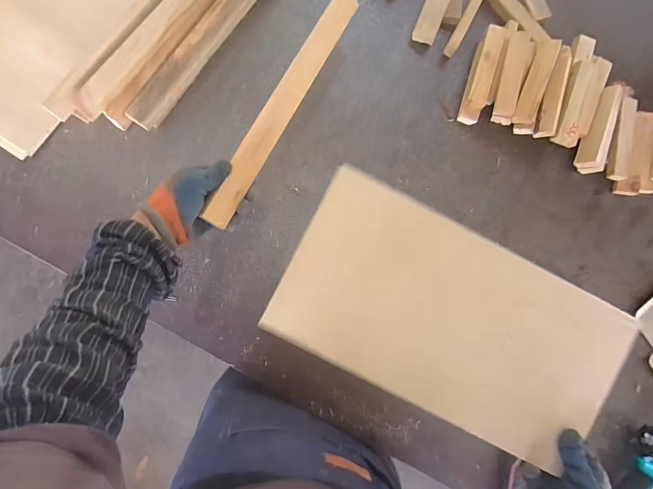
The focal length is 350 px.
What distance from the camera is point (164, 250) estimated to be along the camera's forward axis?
1.334 ft

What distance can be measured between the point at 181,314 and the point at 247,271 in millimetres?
126

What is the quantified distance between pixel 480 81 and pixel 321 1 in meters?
0.33

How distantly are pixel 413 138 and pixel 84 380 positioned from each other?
22.96 inches

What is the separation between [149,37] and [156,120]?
0.412 ft

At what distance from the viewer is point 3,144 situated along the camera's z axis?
0.55m

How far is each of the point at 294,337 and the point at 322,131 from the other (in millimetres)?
362

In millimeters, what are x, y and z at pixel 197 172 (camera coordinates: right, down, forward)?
(-168, -93, 448)

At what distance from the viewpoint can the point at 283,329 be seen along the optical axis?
43.9 centimetres

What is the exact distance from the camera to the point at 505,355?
442 millimetres

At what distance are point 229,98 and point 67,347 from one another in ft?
1.48

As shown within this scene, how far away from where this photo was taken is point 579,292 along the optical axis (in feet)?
1.47

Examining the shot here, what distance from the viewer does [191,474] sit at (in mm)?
409

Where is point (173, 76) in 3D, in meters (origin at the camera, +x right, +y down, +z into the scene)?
(-0.247, -0.271, 0.557)

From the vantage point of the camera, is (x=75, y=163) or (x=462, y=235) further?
(x=75, y=163)

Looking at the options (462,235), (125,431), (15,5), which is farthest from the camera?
(125,431)

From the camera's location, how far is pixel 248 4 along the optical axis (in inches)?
23.35

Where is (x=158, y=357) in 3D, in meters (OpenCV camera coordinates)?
(-0.652, 0.438, 1.338)

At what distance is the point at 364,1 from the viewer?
25.42 inches

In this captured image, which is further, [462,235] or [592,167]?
[592,167]

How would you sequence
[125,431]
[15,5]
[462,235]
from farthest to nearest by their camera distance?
1. [125,431]
2. [15,5]
3. [462,235]

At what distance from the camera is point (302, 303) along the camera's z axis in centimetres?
44.1

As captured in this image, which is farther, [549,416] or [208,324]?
[208,324]
